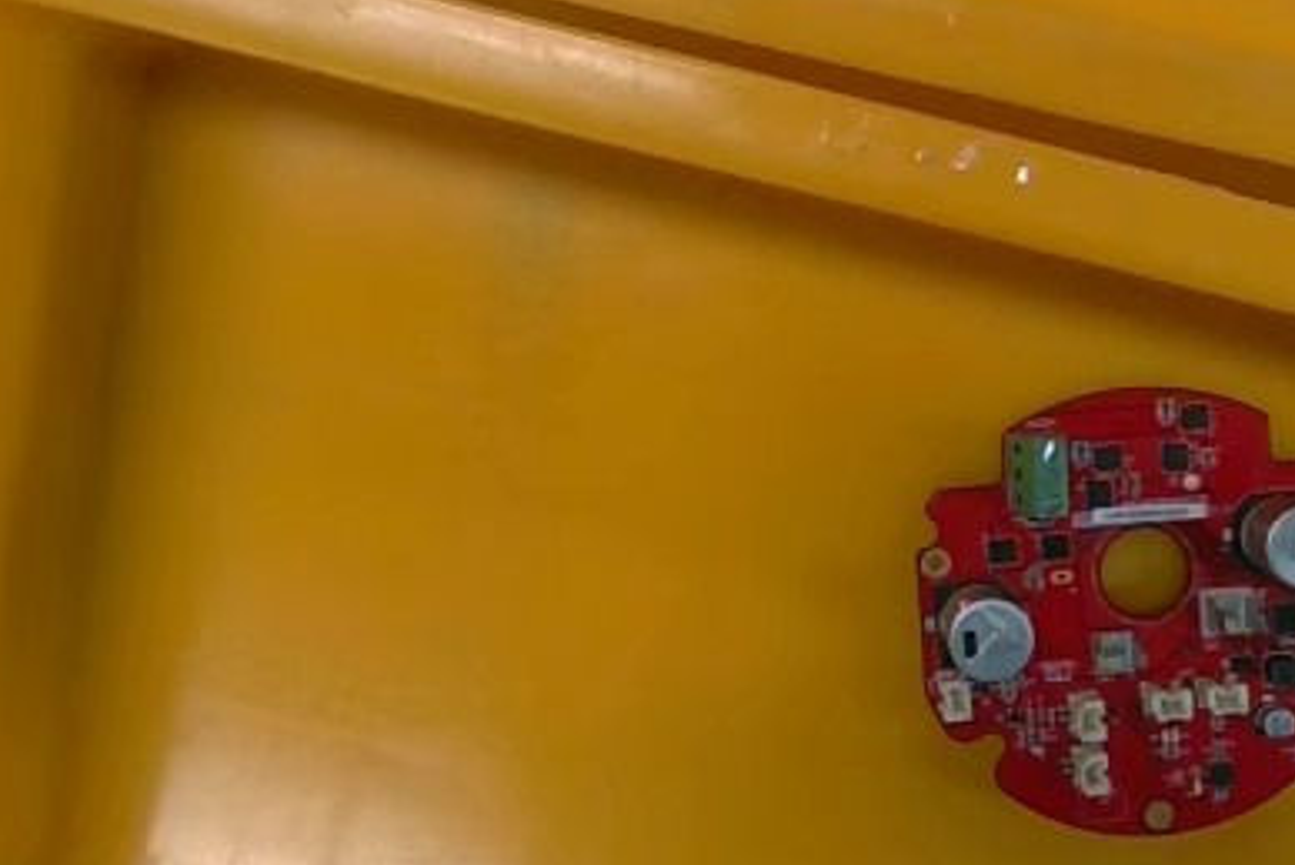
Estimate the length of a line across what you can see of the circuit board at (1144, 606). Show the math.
Real span: about 9.2 cm
Edge pixels: (1126, 388), (1164, 834)
Span in the image = sqrt((1164 - 1126)^2 + (834 - 388)^2) = 448 px
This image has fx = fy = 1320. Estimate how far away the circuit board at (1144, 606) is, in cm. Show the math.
Distance = focal length * real span / span in the image = 1320 * 9.2 / 448 = 27.1 cm
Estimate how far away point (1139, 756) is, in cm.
26.5
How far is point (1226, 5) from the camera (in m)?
0.250
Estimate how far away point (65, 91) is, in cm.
23.7
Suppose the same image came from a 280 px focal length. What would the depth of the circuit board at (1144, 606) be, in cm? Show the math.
Distance = focal length * real span / span in the image = 280 * 9.2 / 448 = 5.8 cm
